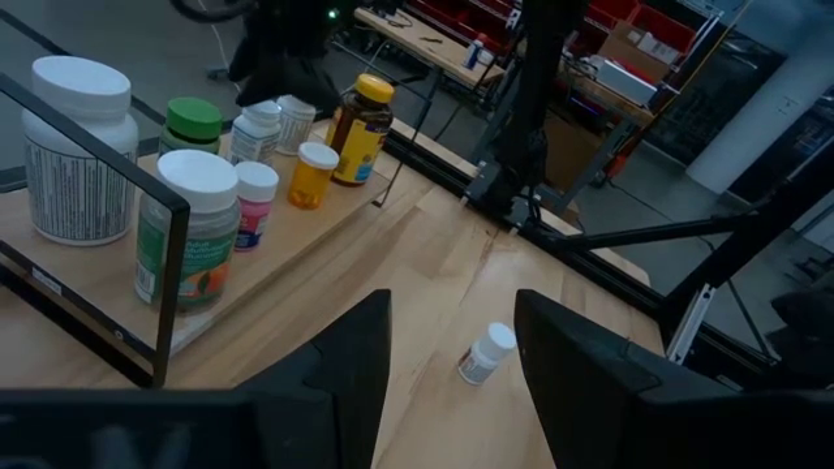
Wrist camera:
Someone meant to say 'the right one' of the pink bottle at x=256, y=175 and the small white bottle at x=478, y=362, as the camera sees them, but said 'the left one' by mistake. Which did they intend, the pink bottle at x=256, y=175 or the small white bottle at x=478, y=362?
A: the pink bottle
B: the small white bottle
B

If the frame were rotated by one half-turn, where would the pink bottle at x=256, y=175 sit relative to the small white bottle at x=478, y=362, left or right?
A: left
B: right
B

